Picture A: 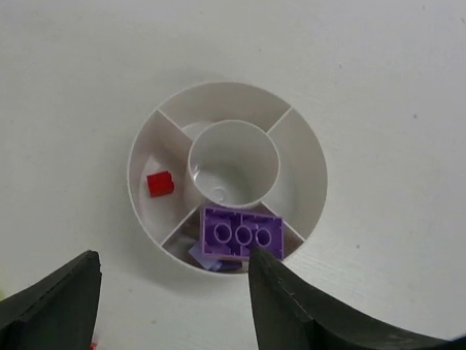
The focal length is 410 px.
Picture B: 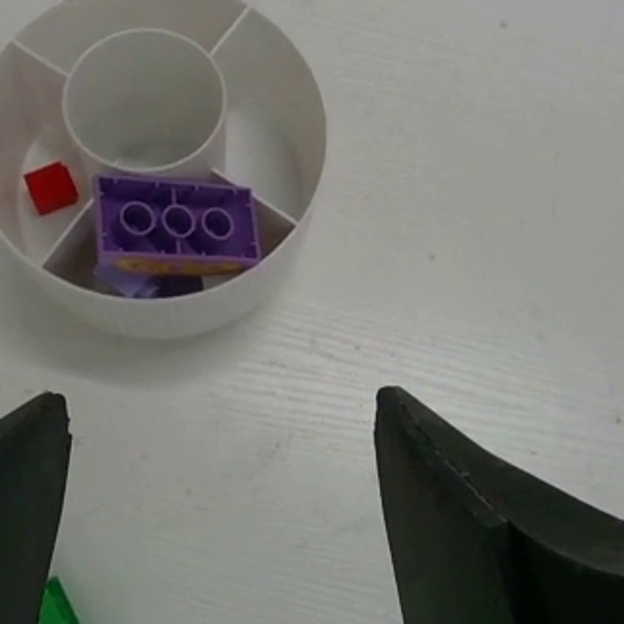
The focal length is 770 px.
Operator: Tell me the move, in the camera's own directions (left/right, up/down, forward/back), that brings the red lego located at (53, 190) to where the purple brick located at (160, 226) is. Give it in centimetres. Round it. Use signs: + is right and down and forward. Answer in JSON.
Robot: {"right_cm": 6, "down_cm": 2, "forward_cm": -8}
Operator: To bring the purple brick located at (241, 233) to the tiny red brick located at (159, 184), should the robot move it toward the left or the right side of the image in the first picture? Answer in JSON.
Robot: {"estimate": "left"}
